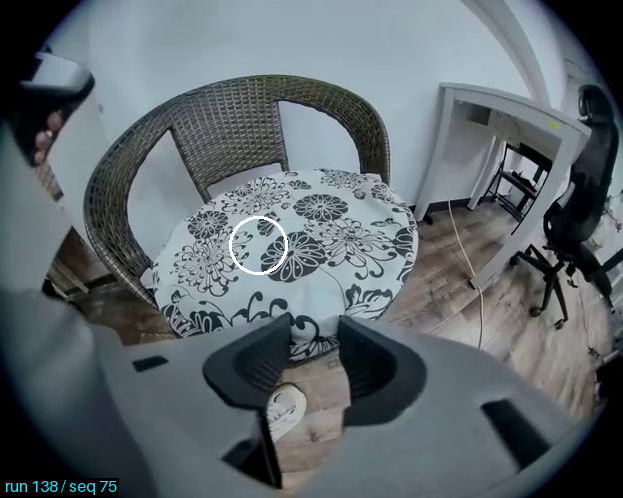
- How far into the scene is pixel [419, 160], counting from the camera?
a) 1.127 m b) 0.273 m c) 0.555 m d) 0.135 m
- c) 0.555 m
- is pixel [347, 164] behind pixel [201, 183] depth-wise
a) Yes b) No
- a) Yes
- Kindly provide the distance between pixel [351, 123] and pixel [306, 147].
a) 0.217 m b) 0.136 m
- a) 0.217 m
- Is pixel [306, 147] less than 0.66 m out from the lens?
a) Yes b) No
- a) Yes
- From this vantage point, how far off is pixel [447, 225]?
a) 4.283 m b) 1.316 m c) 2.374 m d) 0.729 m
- d) 0.729 m
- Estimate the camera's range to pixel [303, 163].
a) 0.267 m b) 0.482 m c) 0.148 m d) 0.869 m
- b) 0.482 m
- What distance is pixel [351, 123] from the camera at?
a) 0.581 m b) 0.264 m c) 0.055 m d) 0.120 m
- b) 0.264 m
